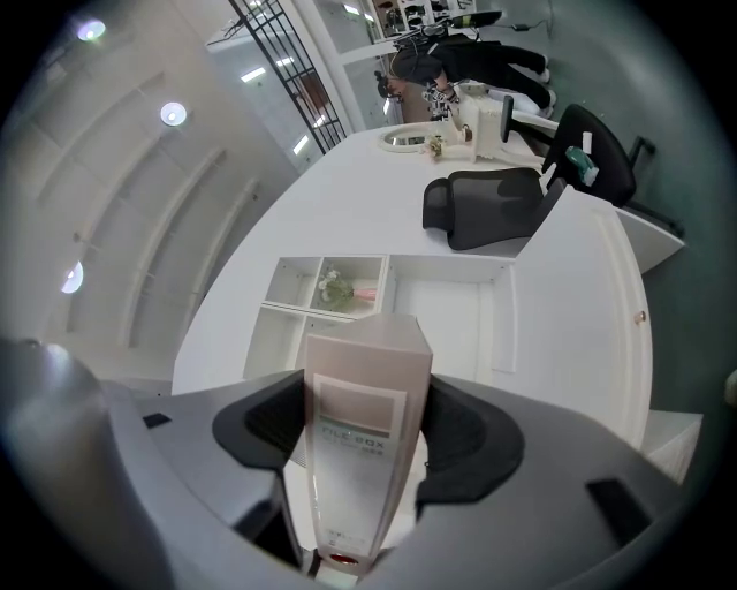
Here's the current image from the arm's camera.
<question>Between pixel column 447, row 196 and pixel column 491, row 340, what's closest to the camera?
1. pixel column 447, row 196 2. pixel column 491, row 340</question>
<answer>2</answer>
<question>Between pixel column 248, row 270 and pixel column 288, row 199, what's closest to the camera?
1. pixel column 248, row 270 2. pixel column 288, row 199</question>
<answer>1</answer>
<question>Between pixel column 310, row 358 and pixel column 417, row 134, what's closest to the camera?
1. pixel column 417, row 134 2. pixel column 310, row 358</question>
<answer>2</answer>
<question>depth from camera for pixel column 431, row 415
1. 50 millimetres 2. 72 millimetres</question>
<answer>2</answer>
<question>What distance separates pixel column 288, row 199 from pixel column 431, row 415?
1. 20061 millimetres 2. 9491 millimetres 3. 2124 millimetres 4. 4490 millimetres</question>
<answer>3</answer>
